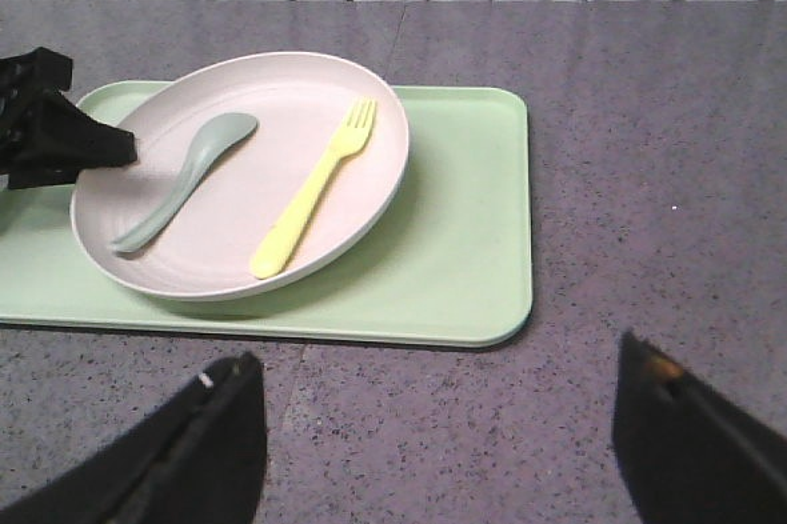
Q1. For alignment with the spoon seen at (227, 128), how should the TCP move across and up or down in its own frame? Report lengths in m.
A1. 0.159 m left / 0.044 m down

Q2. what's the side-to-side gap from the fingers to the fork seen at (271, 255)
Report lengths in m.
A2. 0.102 m left

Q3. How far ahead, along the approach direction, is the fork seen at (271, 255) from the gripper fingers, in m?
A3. 0.289 m

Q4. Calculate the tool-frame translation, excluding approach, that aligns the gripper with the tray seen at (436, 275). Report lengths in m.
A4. 0.004 m right / 0.105 m down

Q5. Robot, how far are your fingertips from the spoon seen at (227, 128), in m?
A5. 0.440 m

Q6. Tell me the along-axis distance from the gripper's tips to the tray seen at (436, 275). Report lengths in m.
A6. 0.273 m

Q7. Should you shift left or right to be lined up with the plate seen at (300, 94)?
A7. Left

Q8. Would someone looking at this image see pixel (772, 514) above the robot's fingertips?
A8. No

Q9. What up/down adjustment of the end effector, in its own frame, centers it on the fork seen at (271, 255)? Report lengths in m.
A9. 0.099 m down

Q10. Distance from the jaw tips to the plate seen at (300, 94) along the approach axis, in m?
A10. 0.431 m

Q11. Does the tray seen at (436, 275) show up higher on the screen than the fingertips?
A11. Yes

